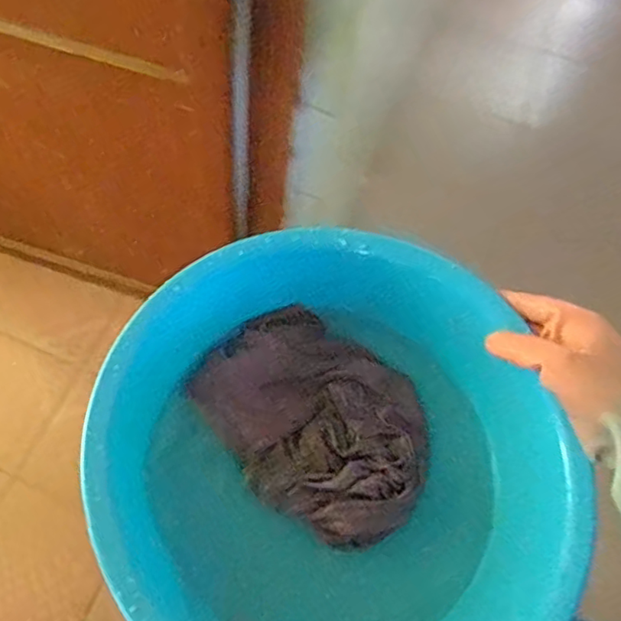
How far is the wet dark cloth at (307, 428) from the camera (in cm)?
47.1
